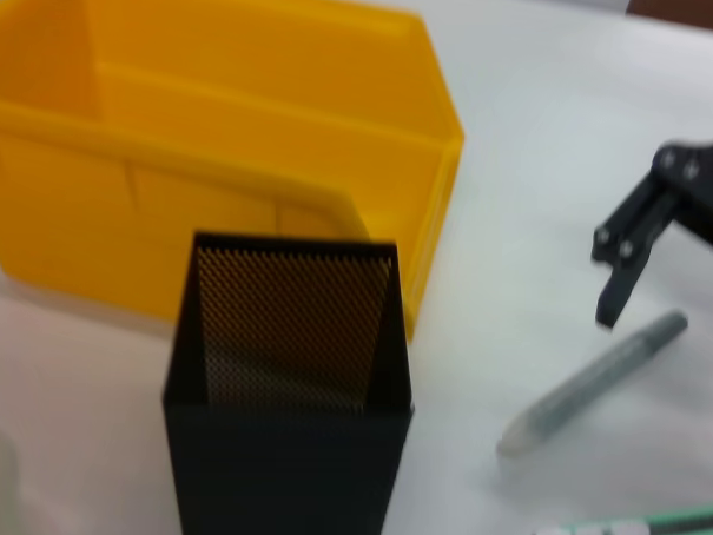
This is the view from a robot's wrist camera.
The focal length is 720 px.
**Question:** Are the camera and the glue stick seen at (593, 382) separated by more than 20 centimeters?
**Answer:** Yep

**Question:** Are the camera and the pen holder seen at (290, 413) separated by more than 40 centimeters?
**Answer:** Nope

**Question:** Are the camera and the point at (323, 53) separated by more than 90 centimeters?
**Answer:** Nope

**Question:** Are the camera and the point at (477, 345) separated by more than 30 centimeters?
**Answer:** Yep

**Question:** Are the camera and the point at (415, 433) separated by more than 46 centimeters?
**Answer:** Nope

